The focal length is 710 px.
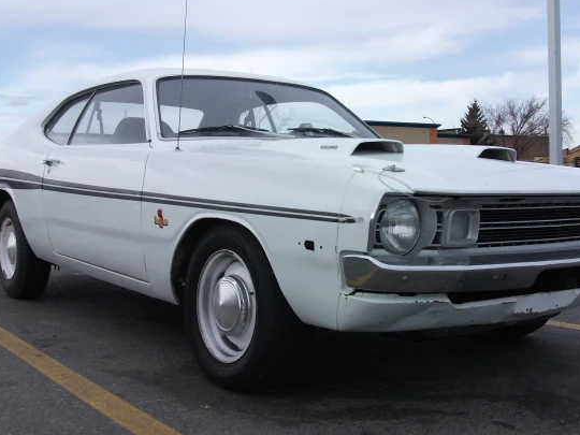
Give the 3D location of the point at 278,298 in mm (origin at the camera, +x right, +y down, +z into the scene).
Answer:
(-47, 335, 2969)

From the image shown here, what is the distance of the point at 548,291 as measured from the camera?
3.12m

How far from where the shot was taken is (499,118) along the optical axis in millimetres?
65596

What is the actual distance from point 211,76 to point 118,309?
6.16 feet

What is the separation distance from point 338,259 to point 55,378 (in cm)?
164

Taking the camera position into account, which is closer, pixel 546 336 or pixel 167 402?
pixel 167 402

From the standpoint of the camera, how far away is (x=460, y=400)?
10.5ft

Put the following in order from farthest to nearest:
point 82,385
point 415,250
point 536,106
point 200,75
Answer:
point 536,106
point 200,75
point 82,385
point 415,250

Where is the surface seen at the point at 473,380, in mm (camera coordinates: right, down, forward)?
(898, 801, 3511)

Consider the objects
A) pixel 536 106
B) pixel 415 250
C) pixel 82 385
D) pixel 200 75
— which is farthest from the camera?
pixel 536 106

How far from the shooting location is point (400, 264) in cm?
261

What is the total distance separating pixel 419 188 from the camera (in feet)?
8.64

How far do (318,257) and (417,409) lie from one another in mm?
871

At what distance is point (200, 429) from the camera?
2.80 meters

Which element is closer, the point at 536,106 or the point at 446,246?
the point at 446,246

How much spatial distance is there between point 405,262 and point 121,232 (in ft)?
6.04

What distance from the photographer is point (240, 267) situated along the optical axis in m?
3.24

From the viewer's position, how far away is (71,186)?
4391 mm

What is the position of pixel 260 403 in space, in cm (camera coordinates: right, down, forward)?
(-13, 81, 311)

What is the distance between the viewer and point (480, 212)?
2836mm

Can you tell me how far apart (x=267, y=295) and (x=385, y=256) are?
59cm

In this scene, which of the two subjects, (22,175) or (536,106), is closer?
(22,175)

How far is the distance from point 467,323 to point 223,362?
3.63 feet
